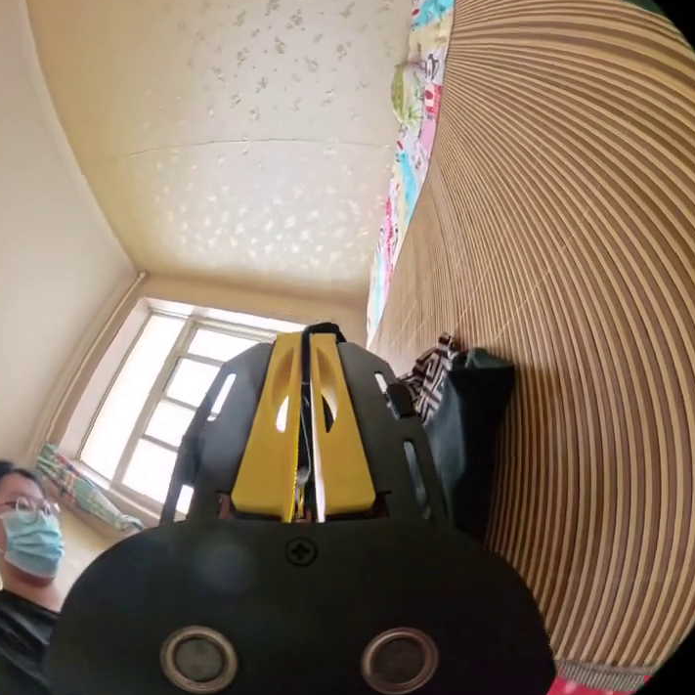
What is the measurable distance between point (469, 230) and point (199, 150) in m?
1.844

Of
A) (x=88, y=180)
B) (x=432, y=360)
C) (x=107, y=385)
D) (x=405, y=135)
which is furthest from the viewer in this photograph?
(x=107, y=385)

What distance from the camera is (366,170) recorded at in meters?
1.457

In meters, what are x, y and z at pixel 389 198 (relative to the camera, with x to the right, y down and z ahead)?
(0.282, -0.903, 1.535)

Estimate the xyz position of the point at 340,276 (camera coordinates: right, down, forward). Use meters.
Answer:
(-0.052, -0.622, 2.333)

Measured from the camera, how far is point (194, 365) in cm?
244.8

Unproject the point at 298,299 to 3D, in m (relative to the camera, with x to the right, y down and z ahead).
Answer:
(-0.474, -0.473, 2.609)

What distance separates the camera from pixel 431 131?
679mm

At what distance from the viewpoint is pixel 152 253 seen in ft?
7.465

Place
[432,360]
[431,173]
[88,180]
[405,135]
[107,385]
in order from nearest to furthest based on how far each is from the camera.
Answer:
[432,360], [431,173], [405,135], [88,180], [107,385]

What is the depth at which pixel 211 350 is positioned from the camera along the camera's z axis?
2.550 meters

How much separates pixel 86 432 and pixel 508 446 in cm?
329.9

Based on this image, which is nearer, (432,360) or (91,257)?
(432,360)

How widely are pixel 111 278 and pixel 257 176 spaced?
2.167 m

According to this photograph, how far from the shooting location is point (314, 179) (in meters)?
1.541

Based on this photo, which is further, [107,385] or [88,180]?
[107,385]

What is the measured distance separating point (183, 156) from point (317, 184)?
0.972 meters

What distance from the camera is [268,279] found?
8.107ft

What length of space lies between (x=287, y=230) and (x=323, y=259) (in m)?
0.388

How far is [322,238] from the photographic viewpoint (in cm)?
198.3

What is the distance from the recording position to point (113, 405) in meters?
2.103

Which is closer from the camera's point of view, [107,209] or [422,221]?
[422,221]

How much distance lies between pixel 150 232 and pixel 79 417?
200.1 centimetres
